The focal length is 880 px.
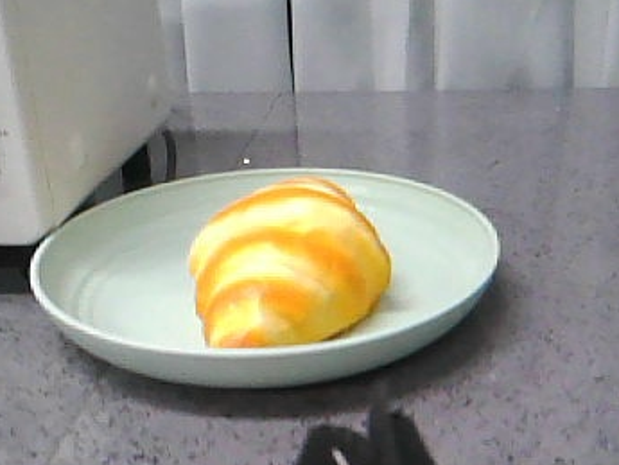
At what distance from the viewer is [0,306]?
1.304 ft

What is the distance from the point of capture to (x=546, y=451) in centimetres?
28.1

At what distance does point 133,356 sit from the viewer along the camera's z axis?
310 mm

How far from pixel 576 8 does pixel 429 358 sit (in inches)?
18.56

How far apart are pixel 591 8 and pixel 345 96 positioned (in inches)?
8.30

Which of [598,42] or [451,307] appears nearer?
[451,307]

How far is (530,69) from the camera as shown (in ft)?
2.411

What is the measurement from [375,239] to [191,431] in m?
0.108

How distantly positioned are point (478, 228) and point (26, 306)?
0.203 metres

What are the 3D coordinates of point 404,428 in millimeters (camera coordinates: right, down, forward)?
(12, 25, 112)

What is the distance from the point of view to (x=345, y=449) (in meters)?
0.106

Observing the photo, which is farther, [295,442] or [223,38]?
[223,38]

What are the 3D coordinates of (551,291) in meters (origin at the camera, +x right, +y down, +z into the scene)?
(0.107, 0.026, 0.387)

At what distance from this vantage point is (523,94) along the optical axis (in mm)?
728

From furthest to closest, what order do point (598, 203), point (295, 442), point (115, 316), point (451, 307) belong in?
point (598, 203) > point (115, 316) > point (451, 307) > point (295, 442)

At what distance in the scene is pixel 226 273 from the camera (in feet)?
1.095

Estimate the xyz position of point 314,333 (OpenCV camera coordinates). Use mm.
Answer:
(2, 38, 329)

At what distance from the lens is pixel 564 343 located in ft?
1.125

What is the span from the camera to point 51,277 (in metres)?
0.370

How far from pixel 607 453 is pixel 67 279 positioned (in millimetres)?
230

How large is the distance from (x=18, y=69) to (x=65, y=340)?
0.366 feet

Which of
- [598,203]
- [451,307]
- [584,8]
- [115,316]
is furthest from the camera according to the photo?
[584,8]

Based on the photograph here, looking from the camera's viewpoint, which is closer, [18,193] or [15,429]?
[15,429]
